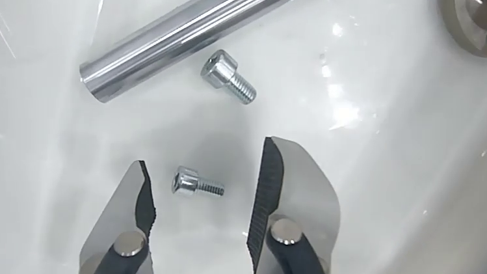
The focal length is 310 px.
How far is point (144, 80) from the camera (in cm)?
12.8
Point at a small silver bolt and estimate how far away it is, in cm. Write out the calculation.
Position in the image: (220, 69)
Edge pixels: (208, 59), (253, 100)
Apparent size = sqrt((253 - 208)^2 + (100 - 59)^2) = 61 px
Actual size: about 2.6 cm
Depth = focal length * actual size / apparent size = 310 * 2.6 / 61 = 13.2 cm
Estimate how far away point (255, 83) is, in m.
0.13
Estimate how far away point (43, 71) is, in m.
0.13
